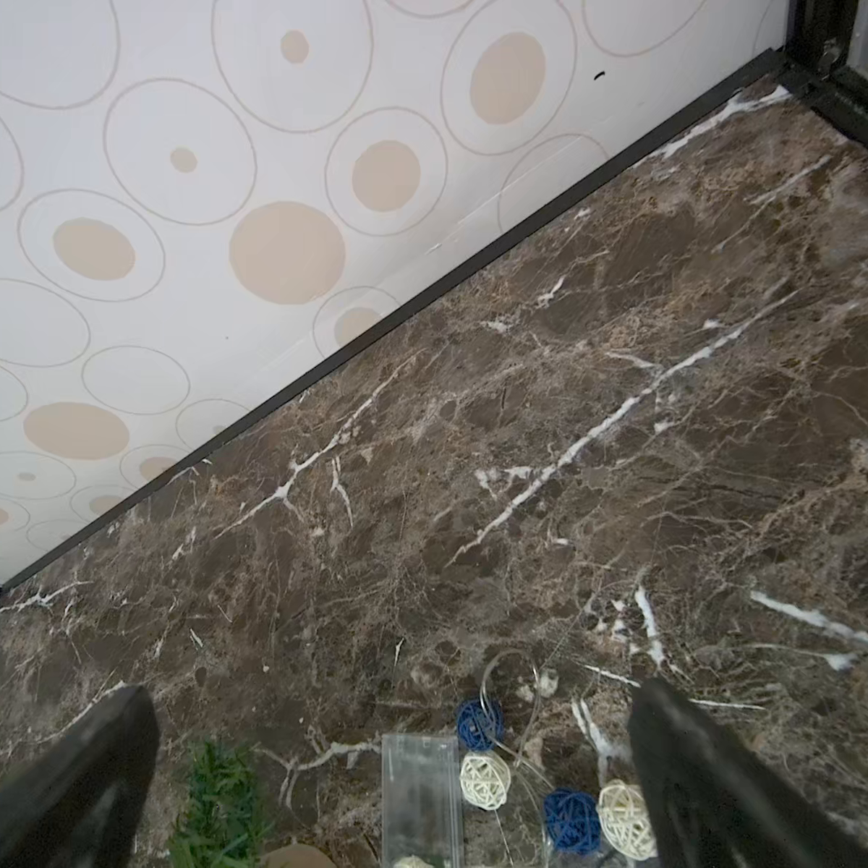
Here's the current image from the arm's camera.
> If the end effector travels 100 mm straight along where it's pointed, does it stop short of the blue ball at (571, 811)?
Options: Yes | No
No
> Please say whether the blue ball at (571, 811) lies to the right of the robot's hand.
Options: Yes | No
Yes
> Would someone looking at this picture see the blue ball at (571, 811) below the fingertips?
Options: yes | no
yes
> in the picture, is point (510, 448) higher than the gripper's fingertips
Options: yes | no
yes
